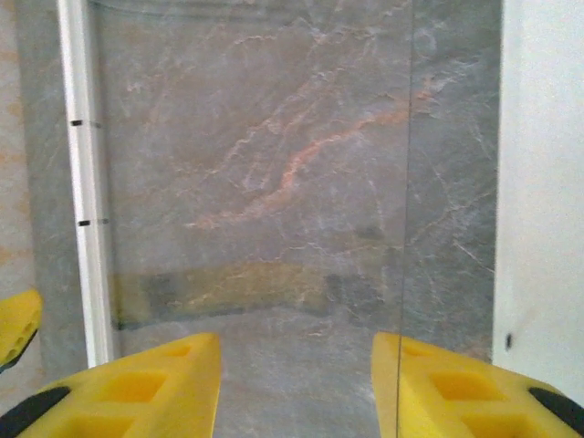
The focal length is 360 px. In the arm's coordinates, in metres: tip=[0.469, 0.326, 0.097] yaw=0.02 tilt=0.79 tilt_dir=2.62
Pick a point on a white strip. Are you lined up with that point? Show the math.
White strip: pixel (86, 151)
Where the gripper would land if it went straight down: (410, 291)
Offset right in the picture: about -0.267 m
Offset up in the picture: about 0.074 m
Picture right, in the arm's axes = (cos(yaw), sin(yaw)) = (cos(0.02), sin(0.02)) = (1.000, 0.020)
Picture up, in the arm's axes = (-sin(yaw), cos(yaw)) = (-0.020, 1.000)
Move = offset right * picture right + offset up * picture up = -0.267 * (1.000, 0.020) + 0.074 * (-0.020, 1.000) = (-0.268, 0.069) m
Goal = tip + move = (0.469, 0.326) + (-0.268, 0.069) = (0.201, 0.395) m
Length of the move = sqrt((-0.268)^2 + 0.069^2) = 0.277 m
Lined up (within 0.02 m)? 0.277 >= 0.02, so no
